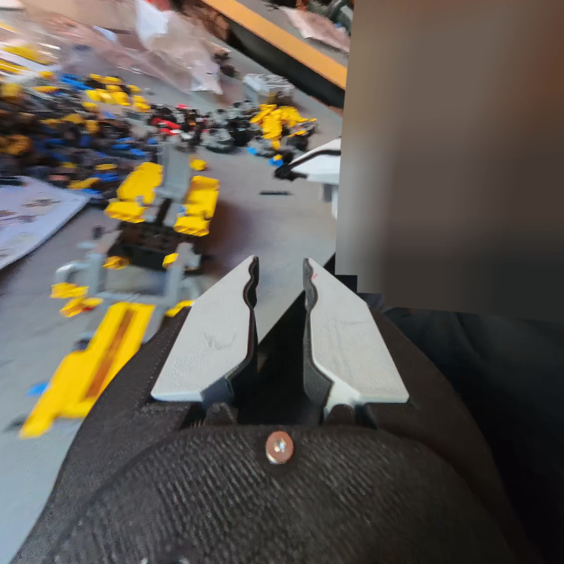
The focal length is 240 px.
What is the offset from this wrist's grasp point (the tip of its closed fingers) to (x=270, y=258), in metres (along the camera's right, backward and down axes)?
(-0.012, -0.092, -0.010)

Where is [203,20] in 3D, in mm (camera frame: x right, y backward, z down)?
(-228, -685, -759)

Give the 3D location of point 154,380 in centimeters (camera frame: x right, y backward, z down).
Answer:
(-3.6, -6.7, 2.8)

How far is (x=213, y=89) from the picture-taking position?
1.254 feet

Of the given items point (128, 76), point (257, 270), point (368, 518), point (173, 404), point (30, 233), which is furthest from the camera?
point (128, 76)

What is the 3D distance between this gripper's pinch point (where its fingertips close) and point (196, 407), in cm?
10.4

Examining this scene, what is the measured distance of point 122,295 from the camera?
0.16 metres

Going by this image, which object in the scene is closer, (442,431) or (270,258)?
(442,431)

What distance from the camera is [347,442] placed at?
0.05 metres

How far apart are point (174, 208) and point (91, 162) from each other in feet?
0.39

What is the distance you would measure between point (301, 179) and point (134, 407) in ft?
1.16

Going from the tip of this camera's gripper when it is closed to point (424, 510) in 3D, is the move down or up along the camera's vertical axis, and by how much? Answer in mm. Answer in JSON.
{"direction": "down", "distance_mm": 55}

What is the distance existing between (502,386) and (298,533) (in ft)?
0.65

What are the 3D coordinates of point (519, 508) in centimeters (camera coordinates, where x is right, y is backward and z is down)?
(12.6, -12.5, 12.0)

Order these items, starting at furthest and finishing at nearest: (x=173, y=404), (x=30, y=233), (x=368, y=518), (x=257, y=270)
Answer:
(x=30, y=233) > (x=257, y=270) > (x=173, y=404) > (x=368, y=518)

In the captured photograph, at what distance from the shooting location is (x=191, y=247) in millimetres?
178

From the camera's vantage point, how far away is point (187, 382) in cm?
6.6

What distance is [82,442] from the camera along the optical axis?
0.177 feet

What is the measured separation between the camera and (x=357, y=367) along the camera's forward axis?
7.1 centimetres

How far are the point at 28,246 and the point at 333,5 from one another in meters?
0.98

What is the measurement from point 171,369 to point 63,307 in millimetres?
147

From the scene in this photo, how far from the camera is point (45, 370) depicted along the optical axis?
13.8cm

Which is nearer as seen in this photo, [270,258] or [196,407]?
[196,407]

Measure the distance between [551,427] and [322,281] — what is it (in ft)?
0.55

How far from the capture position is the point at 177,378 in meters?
0.07

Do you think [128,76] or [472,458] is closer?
[472,458]

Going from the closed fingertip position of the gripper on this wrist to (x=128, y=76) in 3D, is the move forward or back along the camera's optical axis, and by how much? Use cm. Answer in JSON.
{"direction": "forward", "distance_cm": 21.5}
